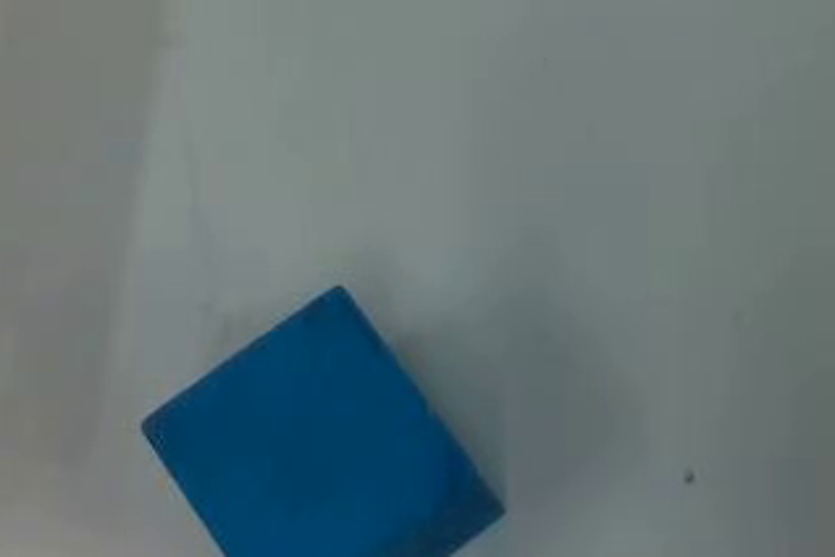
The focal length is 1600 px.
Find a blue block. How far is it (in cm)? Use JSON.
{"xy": [334, 490], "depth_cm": 30.7}
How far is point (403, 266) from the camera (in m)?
0.37
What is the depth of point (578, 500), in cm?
35.3
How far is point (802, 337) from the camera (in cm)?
36.1
